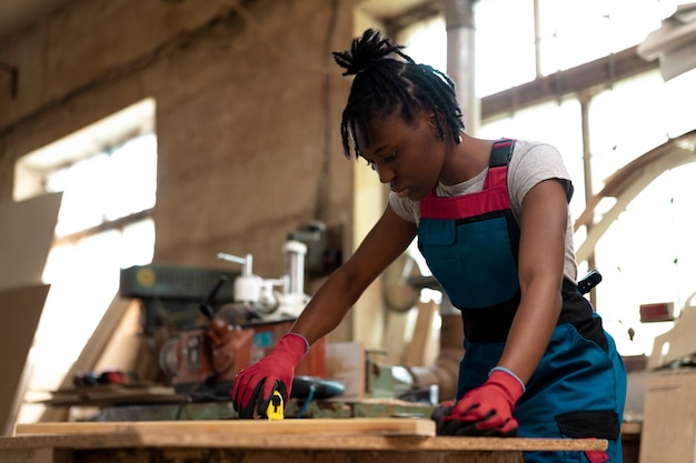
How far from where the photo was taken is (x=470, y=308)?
1.54 metres

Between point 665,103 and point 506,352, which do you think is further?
point 665,103

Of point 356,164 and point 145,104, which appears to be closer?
point 356,164

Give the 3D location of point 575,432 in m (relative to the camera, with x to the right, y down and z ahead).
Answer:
(0.35, 0.31, 1.37)

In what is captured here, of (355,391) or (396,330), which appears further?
(396,330)

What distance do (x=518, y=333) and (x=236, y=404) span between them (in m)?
0.49

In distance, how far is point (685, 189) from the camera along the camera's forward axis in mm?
3100

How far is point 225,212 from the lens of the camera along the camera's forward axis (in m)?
4.93

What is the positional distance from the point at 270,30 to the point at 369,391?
2.71 metres

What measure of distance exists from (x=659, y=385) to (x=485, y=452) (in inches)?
59.5

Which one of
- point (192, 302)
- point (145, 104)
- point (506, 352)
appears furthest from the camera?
point (145, 104)

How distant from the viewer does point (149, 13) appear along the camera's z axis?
5.80 meters

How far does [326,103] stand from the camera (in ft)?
14.6

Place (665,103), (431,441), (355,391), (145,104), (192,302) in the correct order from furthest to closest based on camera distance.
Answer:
1. (145,104)
2. (192,302)
3. (665,103)
4. (355,391)
5. (431,441)

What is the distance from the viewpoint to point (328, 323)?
1.68m

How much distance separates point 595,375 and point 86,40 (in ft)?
18.7

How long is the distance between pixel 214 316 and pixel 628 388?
4.64ft

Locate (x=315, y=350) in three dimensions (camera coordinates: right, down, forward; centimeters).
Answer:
(-10, 37, 274)

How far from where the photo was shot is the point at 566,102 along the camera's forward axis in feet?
12.1

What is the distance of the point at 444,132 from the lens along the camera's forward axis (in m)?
1.50

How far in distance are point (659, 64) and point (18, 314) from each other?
2836mm

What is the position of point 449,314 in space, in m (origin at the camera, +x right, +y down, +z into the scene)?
(0.40, 0.33, 3.49)

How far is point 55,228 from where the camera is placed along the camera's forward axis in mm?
4055
